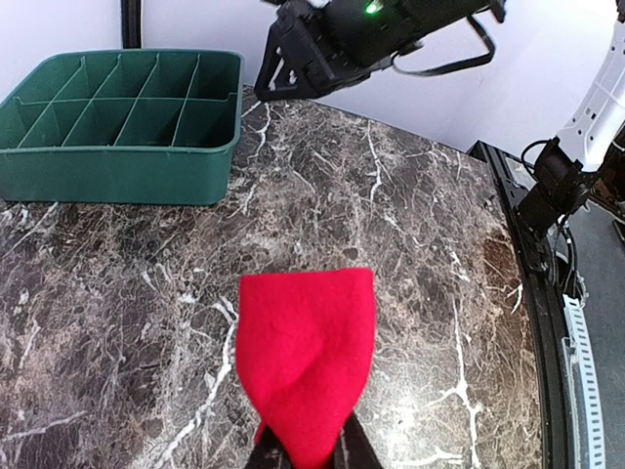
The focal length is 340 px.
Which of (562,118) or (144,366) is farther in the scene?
(562,118)

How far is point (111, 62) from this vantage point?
1.236ft

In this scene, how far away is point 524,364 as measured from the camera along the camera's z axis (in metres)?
0.299

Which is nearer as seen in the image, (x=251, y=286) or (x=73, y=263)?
(x=251, y=286)

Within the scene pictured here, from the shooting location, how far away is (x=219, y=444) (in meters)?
0.209

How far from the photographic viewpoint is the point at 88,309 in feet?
0.808

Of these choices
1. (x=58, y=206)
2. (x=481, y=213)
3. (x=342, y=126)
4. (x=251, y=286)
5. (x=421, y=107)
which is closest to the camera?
(x=251, y=286)

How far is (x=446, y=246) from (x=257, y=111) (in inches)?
12.94

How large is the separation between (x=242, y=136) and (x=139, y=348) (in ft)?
0.986

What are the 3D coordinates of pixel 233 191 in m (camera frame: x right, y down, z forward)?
(-0.078, -0.049, 0.366)

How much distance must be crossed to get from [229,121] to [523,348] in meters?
0.427

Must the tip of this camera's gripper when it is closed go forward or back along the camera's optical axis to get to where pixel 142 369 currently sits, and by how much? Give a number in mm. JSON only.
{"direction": "forward", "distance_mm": 138}

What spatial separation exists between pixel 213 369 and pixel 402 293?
19.7 centimetres

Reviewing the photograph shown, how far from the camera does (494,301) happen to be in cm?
34.6

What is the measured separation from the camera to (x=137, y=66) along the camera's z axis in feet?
1.280

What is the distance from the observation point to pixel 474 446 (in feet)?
0.776

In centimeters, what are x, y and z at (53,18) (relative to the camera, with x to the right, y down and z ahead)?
(-37.6, -32.6, 32.8)

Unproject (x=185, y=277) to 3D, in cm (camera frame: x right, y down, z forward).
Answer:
(-10.8, 3.8, 28.9)

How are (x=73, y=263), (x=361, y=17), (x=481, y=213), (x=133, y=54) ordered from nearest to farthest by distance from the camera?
1. (x=361, y=17)
2. (x=73, y=263)
3. (x=133, y=54)
4. (x=481, y=213)

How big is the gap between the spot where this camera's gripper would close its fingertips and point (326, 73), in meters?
0.178

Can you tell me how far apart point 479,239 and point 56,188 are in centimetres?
50.8

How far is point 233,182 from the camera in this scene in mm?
375

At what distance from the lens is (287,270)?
317mm

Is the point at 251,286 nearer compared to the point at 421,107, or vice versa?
the point at 251,286

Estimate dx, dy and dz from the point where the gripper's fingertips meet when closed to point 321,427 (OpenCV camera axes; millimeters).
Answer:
(2, -9, -24)

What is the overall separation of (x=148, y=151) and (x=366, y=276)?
0.810ft

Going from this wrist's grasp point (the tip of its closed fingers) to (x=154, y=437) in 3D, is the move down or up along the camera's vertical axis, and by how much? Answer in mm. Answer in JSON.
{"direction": "down", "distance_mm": 96}
